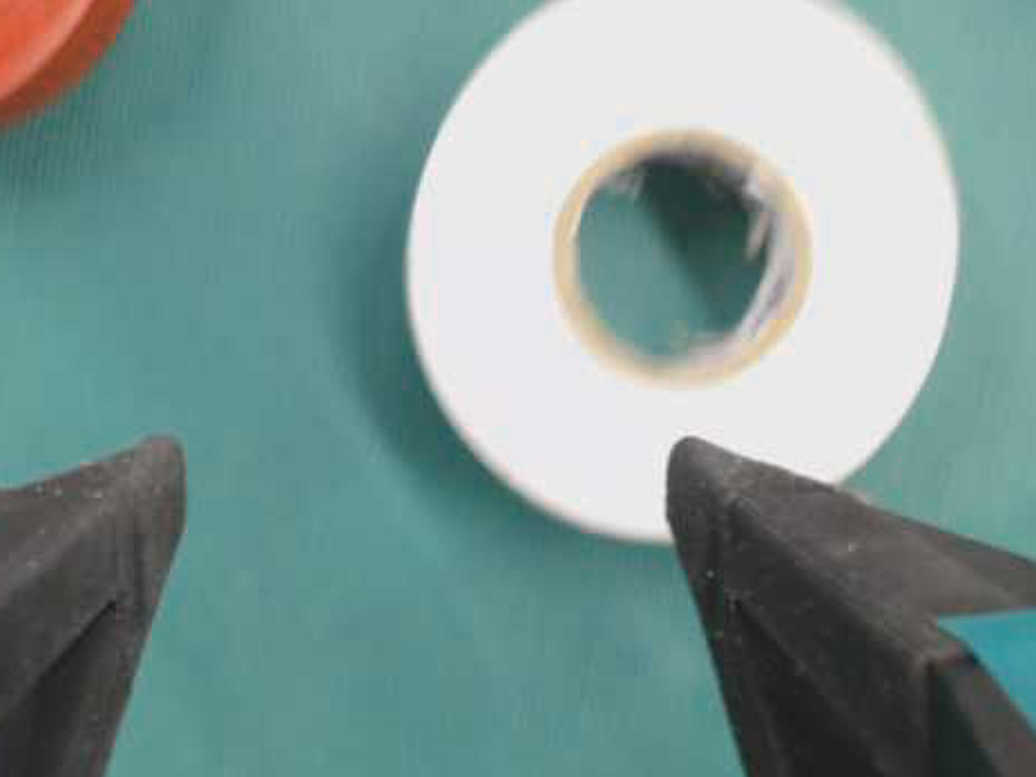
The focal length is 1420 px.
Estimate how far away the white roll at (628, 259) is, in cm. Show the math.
Physical size: about 7.7 cm
Edges: (414, 335), (943, 150)
Size in the image = sqrt((943 - 414)^2 + (335 - 150)^2) = 560 px
Depth = focal length * physical size / size in the image = 1420 * 7.7 / 560 = 19.5 cm
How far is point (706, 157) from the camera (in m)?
0.205
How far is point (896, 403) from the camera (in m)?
0.201
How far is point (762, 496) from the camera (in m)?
0.136
